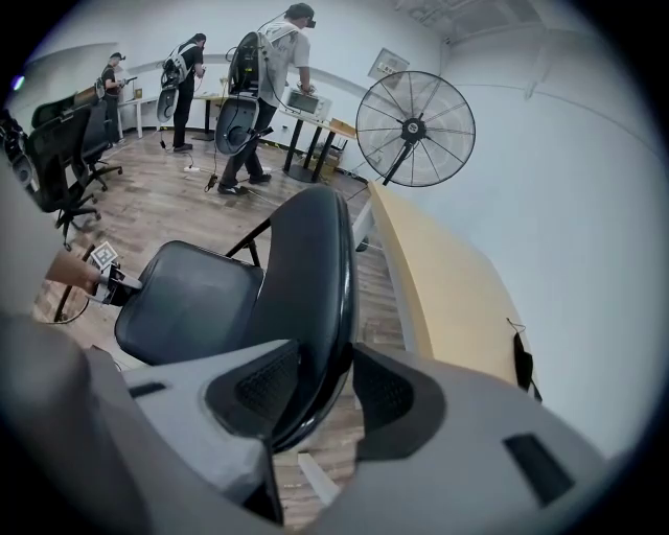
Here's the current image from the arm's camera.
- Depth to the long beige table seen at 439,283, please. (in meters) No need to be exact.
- 0.27 meters
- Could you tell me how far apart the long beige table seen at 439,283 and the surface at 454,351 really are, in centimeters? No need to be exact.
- 13 centimeters
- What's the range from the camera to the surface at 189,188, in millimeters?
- 1161 millimeters
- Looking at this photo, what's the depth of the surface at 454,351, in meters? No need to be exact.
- 0.18 meters
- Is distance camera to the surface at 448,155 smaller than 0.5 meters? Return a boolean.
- false
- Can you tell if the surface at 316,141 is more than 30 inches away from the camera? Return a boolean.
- true
